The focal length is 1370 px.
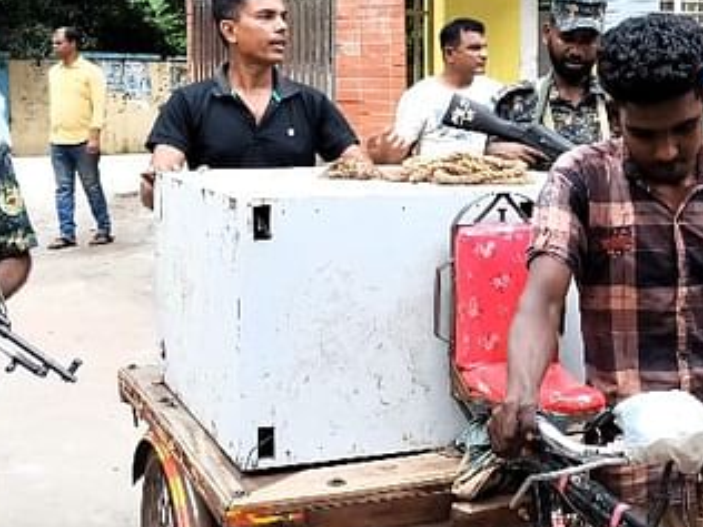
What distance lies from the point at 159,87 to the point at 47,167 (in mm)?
3938

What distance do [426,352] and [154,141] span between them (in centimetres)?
154

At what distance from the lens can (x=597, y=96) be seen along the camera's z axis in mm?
4321

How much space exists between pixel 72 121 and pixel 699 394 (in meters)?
9.30

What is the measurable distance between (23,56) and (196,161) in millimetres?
19191

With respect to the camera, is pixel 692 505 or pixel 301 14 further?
pixel 301 14

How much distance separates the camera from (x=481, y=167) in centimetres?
297

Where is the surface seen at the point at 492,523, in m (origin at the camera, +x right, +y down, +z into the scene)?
(0.28, 0.52, 2.72)

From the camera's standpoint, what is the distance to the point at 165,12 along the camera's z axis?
73.3 feet

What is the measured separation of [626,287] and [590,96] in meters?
1.94

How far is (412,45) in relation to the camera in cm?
1256

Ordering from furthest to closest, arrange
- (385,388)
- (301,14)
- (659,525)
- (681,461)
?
(301,14) > (385,388) > (659,525) > (681,461)

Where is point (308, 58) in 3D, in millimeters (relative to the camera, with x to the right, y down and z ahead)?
(-287, -1389, 9417)

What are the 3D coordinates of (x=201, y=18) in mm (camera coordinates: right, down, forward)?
(-1132, -1871, 10720)

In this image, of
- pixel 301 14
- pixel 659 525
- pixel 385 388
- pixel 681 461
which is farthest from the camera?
pixel 301 14

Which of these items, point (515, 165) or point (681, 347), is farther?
point (515, 165)

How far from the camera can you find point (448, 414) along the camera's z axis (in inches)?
114

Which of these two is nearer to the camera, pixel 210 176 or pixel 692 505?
pixel 692 505

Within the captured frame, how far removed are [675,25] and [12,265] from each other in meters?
1.89

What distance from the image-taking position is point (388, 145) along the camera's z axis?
363 centimetres

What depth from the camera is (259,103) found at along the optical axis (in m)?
4.26

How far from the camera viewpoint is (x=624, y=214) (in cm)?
247

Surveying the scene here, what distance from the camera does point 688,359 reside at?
8.24ft
